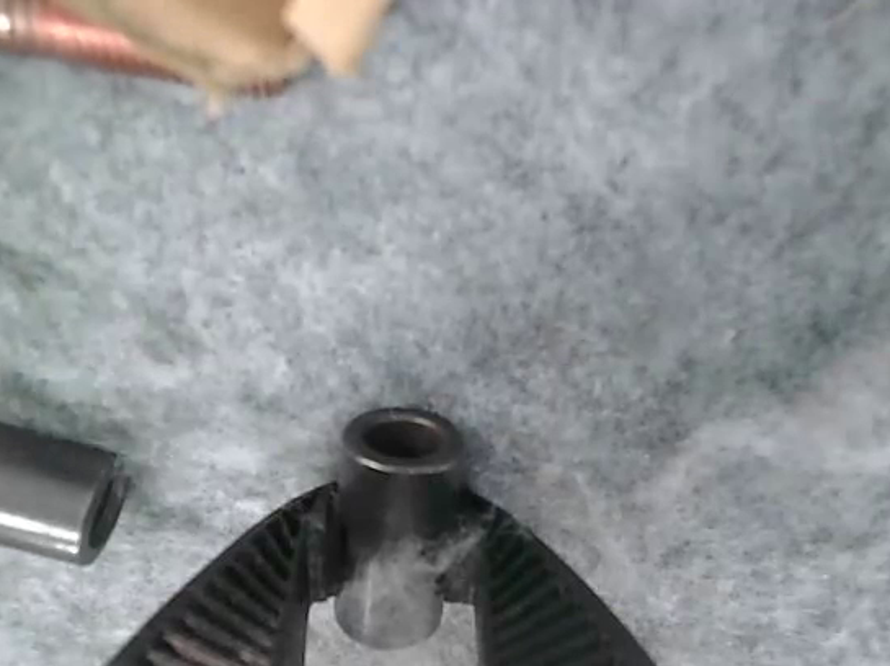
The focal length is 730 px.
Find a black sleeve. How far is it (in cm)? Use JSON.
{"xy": [391, 546], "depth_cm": 10.5}
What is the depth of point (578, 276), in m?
0.103
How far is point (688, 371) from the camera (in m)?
0.108
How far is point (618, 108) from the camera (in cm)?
9.3
